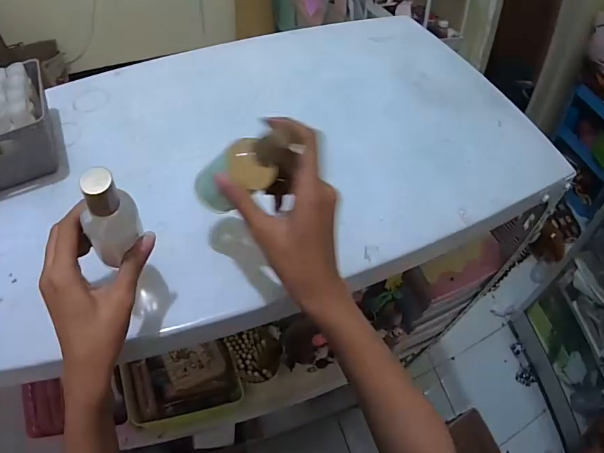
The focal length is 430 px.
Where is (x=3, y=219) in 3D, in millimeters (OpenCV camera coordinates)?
(-295, -3, 350)

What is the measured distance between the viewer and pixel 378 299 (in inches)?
26.05

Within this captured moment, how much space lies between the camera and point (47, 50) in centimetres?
175.1

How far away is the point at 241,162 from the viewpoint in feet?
0.939

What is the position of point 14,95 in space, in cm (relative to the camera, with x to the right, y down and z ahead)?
(-28.3, -13.4, 34.3)

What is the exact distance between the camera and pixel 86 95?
1.552 feet

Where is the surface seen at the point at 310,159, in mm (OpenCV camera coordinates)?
(6, -43, 276)

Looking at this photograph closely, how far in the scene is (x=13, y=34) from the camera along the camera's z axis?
5.679 feet

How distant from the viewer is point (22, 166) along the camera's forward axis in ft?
1.161

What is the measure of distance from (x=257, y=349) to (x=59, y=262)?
0.421 metres

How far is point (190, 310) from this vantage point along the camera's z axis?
0.328 meters

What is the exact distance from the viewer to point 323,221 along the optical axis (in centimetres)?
27.9

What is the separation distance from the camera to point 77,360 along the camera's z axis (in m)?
0.235
